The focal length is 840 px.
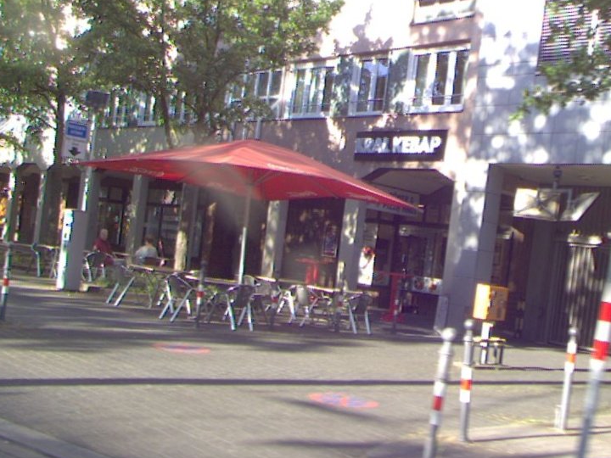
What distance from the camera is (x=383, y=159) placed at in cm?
2033

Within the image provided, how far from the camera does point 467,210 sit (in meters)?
17.9

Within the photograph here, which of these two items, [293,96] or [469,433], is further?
[293,96]

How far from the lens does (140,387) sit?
8.36 metres

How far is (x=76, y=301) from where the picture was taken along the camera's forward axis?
15.9 meters

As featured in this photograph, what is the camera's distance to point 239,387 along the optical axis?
9000mm

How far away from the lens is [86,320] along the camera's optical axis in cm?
1313

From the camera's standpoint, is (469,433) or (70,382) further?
(70,382)

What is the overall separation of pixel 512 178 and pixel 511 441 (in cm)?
1226

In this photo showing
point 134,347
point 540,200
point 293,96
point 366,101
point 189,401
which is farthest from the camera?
point 293,96

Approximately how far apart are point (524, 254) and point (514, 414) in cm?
1122

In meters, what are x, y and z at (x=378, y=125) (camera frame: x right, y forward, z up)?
(1.85, 20.73, 2.46)

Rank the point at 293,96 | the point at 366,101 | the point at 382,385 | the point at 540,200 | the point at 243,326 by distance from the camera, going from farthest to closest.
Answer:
the point at 293,96 → the point at 366,101 → the point at 540,200 → the point at 243,326 → the point at 382,385

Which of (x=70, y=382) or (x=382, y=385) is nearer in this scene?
(x=70, y=382)

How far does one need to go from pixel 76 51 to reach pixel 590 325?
14757 mm

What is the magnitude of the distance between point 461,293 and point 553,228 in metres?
3.34

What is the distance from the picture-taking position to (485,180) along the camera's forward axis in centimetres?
1763

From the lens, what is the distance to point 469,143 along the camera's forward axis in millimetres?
18391

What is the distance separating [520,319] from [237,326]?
8.06 m

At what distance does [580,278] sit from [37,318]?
13.1 metres

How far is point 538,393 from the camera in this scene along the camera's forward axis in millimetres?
10830

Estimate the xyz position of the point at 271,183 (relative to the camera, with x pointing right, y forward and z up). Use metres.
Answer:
(-0.70, 18.78, 0.95)

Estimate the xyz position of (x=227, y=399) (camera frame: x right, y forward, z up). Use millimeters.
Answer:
(-750, 8240, -1612)
